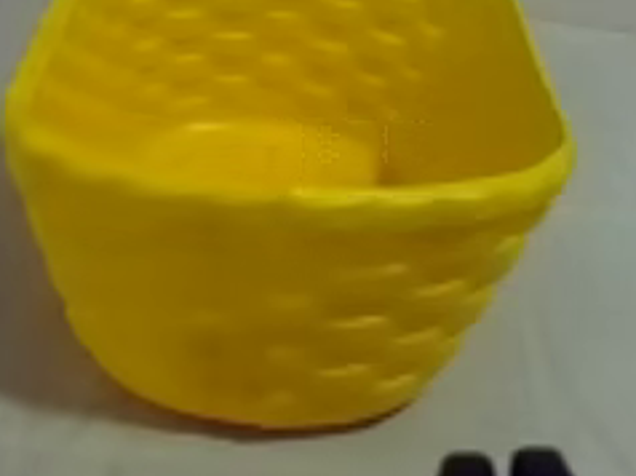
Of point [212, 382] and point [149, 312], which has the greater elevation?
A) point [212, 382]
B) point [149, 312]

B)

